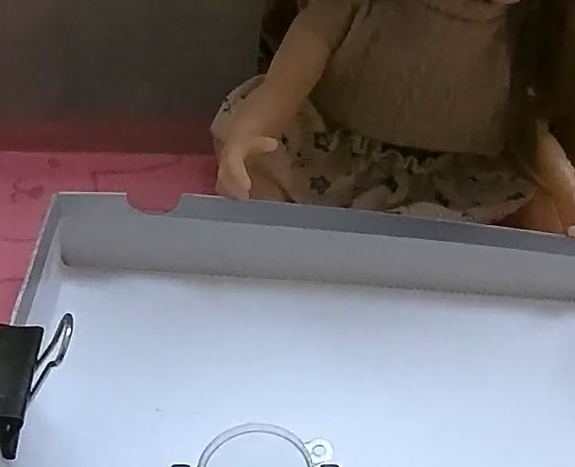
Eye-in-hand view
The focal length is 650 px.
Which is closer to the camera if you compare point (557, 300) and point (451, 396)?
Point (451, 396).
camera to point (242, 261) distance pls
Around 25.5 cm.
So how far away from us is point (403, 118) in this picture?
Around 30.2 cm.
Please determine how far apart point (403, 118) and point (557, 300) are.
Around 11.1 cm.
From this vantage point, how far off is point (558, 463)?
Around 21.0 cm.
what is distance between point (451, 396) and point (558, 463)
Around 4.8 cm.
the camera and point (274, 336) less than 40 cm apart? Reply YES or NO.
YES.
